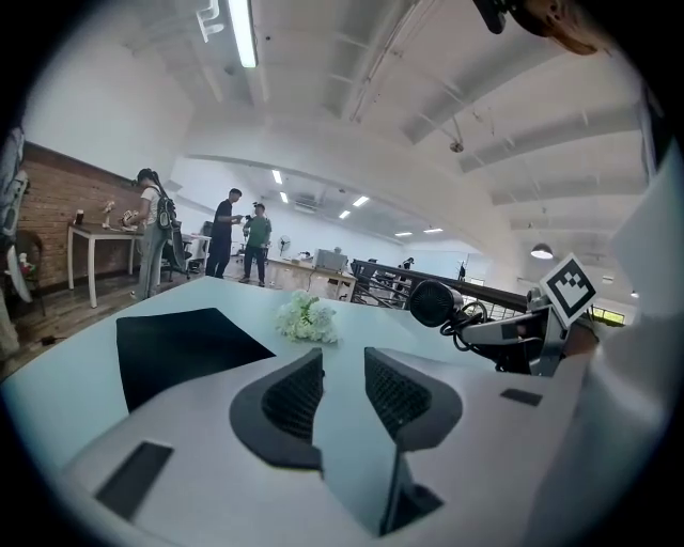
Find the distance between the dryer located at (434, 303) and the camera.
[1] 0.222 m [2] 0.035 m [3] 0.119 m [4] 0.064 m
1
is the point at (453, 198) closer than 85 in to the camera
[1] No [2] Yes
1
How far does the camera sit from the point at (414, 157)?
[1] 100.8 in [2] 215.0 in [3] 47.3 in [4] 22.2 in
1
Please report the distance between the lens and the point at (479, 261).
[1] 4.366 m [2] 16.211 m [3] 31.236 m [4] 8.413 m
1
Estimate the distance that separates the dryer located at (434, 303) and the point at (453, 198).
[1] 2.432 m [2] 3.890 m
2
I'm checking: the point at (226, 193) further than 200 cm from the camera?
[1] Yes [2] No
1
